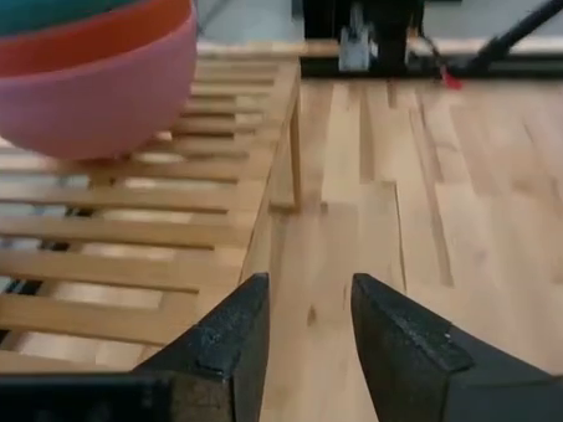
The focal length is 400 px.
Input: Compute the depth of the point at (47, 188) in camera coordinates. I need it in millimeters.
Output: Around 242 millimeters.
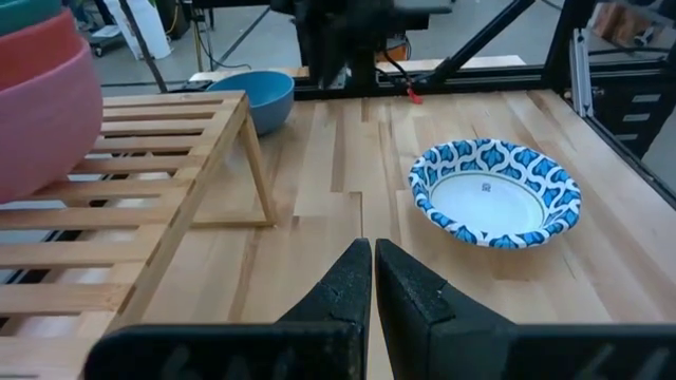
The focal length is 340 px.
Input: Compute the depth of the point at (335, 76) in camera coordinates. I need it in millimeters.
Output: Around 407 millimeters.
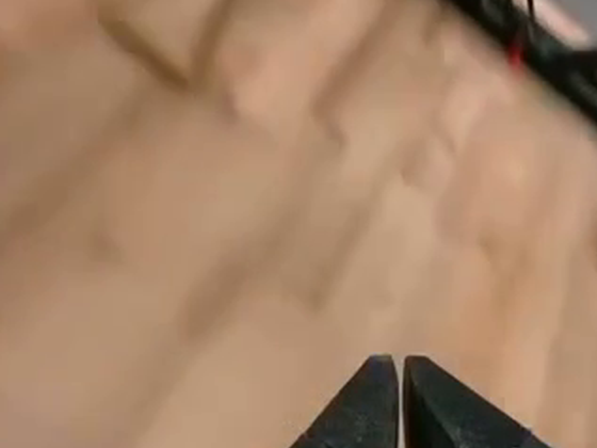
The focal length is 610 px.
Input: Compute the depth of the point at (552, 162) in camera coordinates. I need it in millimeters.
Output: Around 607 millimeters.
